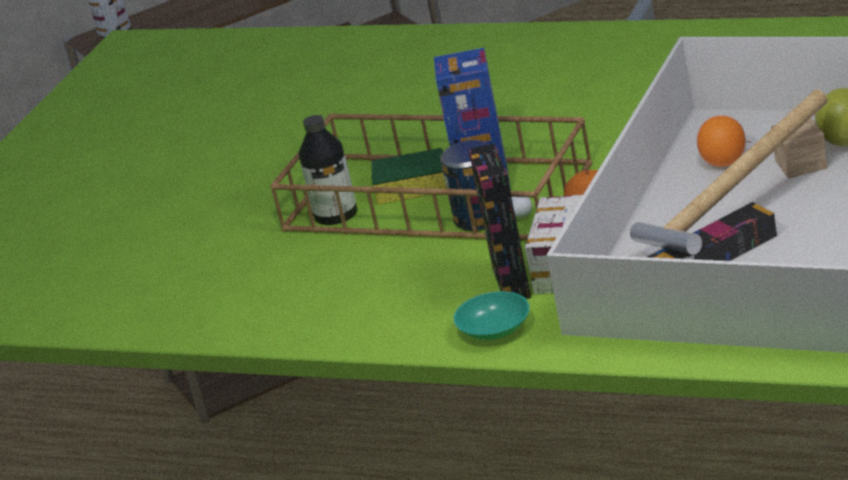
### how far away is the sponge at (x=408, y=174) from the hammer at (x=725, y=183)
Answer in meters. Roughly is fine. Number only.
0.5

### What is the distance between the box at (x=499, y=220) and point (x=675, y=301), measured point to point? Answer in meters. Roughly is fine. Number only.
0.3

### Distance of point (x=789, y=318) from the lens? Answer in meters. Roughly is fine. Number only.
2.5

### how far point (x=789, y=318) from the bottle at (x=325, y=171)
Answer in meters. Roughly is fine. Number only.
0.8

### How far away from the viewer does the box at (x=499, y=220) sit? Answer in meters. Roughly is fine. Number only.
2.7

